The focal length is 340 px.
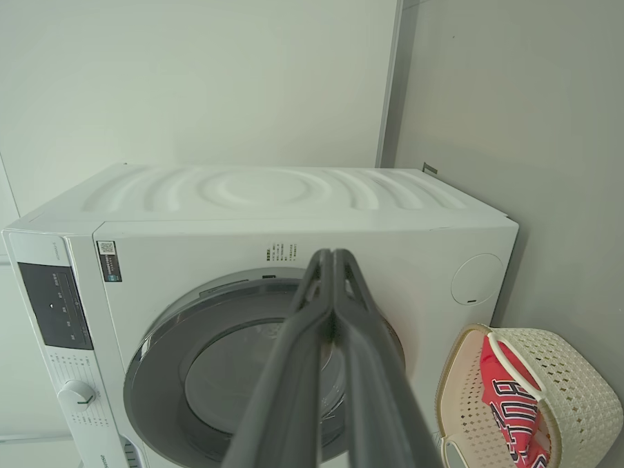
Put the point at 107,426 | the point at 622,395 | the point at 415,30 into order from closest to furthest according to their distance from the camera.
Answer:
the point at 622,395, the point at 107,426, the point at 415,30

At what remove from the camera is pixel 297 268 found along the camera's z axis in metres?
0.52

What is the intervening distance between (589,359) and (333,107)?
2.782 ft

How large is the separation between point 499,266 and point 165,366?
1.850 ft

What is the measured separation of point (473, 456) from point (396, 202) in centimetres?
48.2

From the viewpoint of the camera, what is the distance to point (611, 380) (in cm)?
41.3

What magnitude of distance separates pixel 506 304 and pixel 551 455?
30.2cm

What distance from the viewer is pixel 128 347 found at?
519mm

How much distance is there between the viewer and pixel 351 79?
981 millimetres

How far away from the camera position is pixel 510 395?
46.1cm

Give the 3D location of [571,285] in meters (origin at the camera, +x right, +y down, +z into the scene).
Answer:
(0.392, 0.077, 0.493)

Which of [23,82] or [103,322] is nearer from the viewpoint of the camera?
[103,322]

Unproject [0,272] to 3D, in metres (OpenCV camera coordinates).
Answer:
(-0.927, 0.113, 0.995)

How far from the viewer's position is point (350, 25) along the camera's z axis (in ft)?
3.03

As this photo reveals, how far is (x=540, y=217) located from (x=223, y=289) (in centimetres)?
53.4

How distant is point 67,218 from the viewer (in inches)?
19.52

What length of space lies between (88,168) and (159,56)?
0.36 m

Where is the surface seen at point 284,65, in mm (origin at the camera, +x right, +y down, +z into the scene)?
(-76, -456, 940)

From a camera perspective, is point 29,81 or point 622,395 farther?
point 29,81

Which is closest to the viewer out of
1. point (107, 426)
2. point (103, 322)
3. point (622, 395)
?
point (622, 395)

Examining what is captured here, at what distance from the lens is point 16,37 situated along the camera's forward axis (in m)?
0.82

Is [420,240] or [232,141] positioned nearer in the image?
[420,240]

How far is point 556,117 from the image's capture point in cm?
50.9
